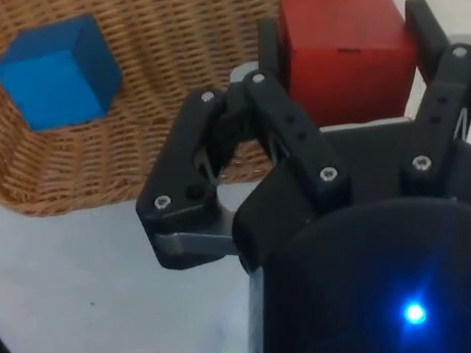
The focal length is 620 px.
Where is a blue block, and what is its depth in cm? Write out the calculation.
Pixel: (59, 72)
Opposite edges: (8, 92), (112, 57)
Span in pixels = √((112 - 8)² + (92 - 57)²) = 110 px
Real span ≈ 6.8 cm
Depth = focal length × real span / span in pixels = 620 × 6.8 / 110 = 38.3 cm
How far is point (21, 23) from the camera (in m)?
0.41
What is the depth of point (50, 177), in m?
0.46
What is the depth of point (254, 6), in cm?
39.3
